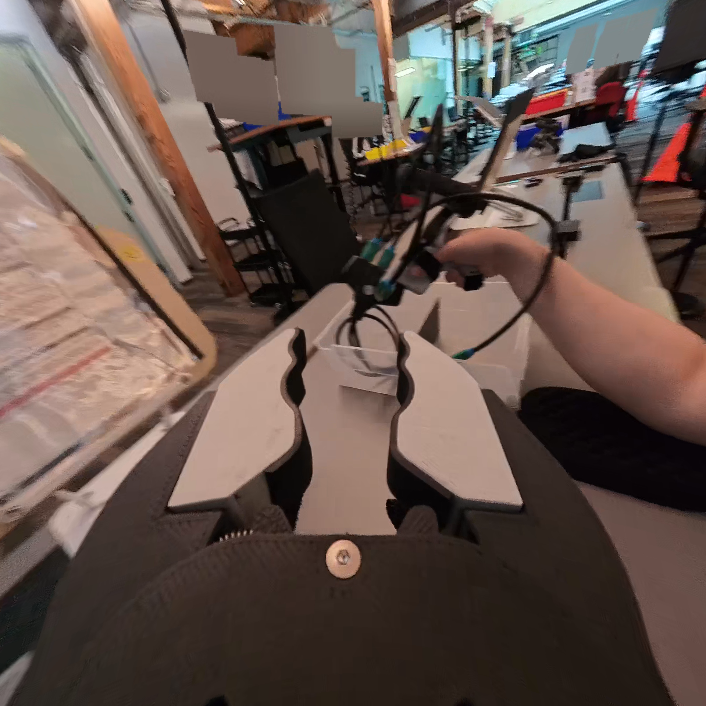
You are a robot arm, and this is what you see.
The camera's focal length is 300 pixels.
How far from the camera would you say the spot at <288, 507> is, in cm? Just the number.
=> 35.8
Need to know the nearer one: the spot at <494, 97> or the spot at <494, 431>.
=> spot at <494, 431>
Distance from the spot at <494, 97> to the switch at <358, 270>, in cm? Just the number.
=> 645.2
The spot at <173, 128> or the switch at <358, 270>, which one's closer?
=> switch at <358, 270>
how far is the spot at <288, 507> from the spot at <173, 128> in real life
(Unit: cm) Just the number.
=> 560.3
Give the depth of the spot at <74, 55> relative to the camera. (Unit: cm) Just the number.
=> 311.6
